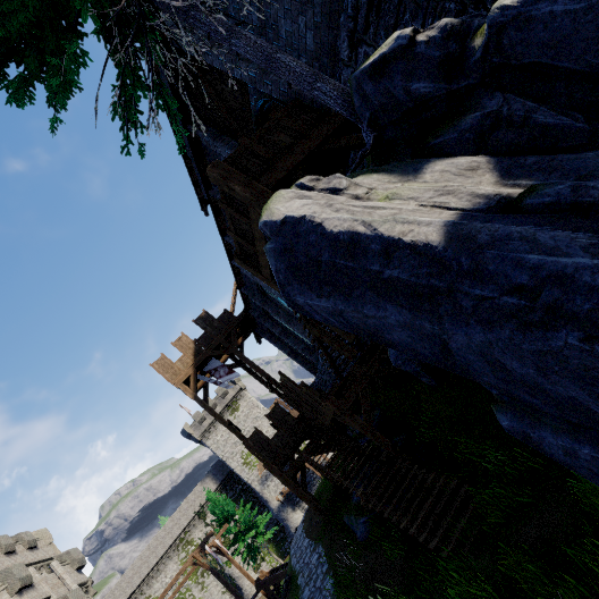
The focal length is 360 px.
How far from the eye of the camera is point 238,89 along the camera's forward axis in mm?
10327

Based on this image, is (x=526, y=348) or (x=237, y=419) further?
(x=237, y=419)

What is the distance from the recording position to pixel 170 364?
2333 cm

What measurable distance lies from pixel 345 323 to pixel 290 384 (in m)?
10.7

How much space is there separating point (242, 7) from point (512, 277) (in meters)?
9.18

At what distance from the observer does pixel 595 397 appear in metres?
2.30

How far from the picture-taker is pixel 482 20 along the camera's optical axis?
327 cm

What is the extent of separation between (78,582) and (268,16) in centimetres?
4073

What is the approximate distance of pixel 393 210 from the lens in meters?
2.97

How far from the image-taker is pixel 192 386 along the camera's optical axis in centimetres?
2260

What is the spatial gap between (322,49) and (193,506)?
58028 millimetres

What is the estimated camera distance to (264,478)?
165 ft

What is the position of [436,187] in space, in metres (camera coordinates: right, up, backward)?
(1.15, 0.93, -3.15)

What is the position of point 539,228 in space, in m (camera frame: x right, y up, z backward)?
(1.42, 0.41, -2.20)

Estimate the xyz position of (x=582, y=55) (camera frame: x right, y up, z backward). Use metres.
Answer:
(2.05, 1.76, -2.78)

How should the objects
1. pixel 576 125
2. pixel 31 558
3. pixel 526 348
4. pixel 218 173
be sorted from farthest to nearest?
pixel 31 558, pixel 218 173, pixel 576 125, pixel 526 348

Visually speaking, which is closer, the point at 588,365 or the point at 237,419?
the point at 588,365

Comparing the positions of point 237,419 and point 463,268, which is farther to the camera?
point 237,419

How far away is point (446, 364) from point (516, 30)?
263cm

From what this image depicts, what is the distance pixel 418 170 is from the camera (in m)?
3.41

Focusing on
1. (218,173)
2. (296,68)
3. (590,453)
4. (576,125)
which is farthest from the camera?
(218,173)

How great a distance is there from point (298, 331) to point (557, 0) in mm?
18799

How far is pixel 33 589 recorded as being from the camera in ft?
81.7
